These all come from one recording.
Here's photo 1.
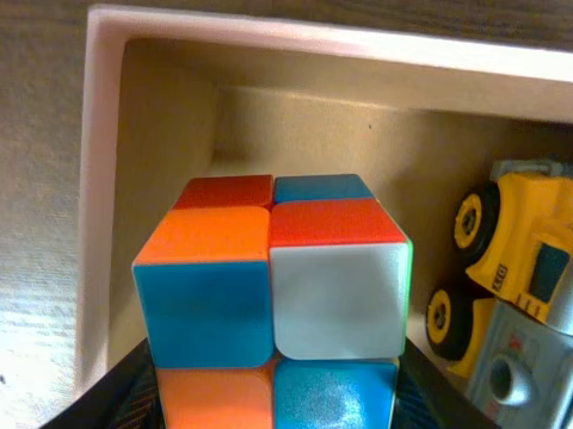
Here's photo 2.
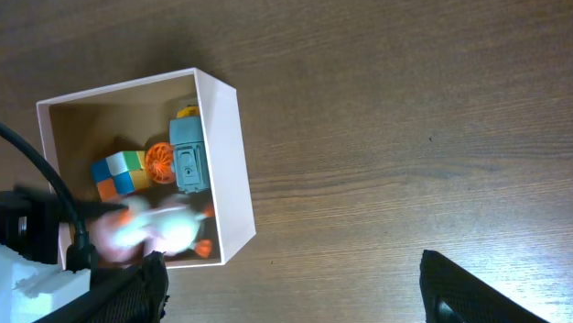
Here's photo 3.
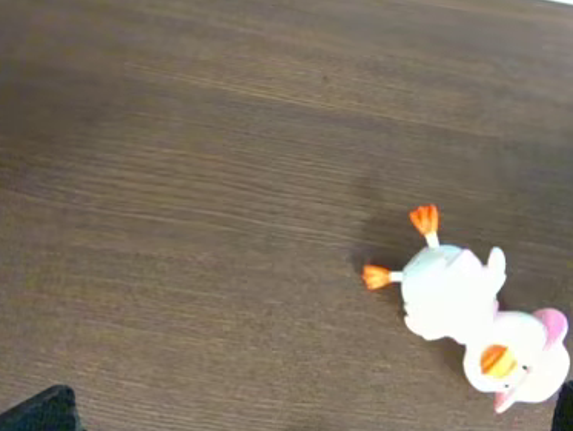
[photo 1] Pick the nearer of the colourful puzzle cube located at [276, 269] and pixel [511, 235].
The colourful puzzle cube located at [276, 269].
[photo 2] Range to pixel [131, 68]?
~403 millimetres.
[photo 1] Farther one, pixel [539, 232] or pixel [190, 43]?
Pixel [539, 232].
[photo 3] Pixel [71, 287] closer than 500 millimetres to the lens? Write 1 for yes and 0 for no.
1
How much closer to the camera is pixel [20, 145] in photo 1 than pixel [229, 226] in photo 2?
104 millimetres.
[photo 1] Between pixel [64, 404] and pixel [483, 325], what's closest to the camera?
Pixel [483, 325].
